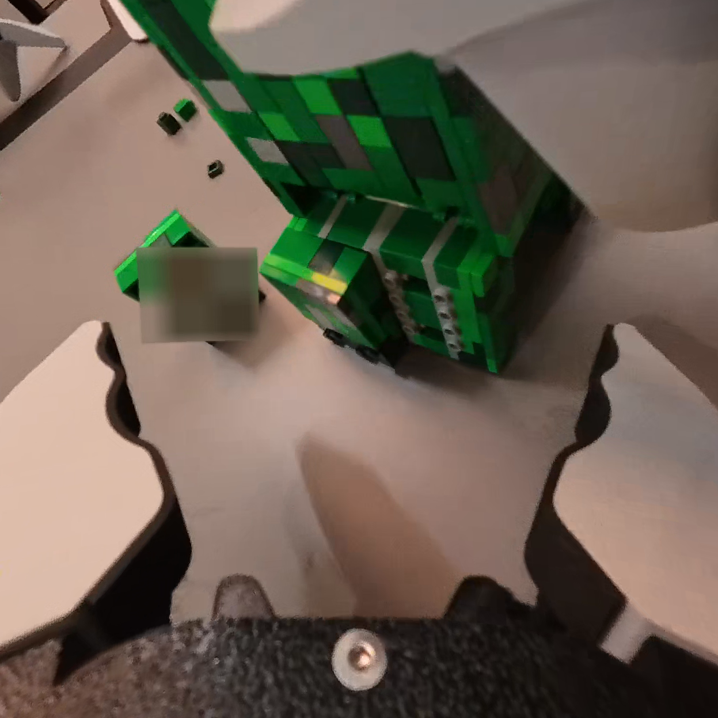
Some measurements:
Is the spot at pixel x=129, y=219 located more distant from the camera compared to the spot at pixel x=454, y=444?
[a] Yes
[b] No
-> [a] Yes
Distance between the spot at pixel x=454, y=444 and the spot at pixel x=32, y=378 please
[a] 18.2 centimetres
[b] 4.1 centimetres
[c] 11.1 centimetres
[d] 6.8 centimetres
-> [c] 11.1 centimetres
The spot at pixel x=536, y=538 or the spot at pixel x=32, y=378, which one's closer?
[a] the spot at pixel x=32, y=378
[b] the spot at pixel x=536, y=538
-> [b] the spot at pixel x=536, y=538
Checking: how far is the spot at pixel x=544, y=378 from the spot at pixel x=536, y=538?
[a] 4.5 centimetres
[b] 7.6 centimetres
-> [b] 7.6 centimetres
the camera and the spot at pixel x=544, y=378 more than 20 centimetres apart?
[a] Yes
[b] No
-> [b] No
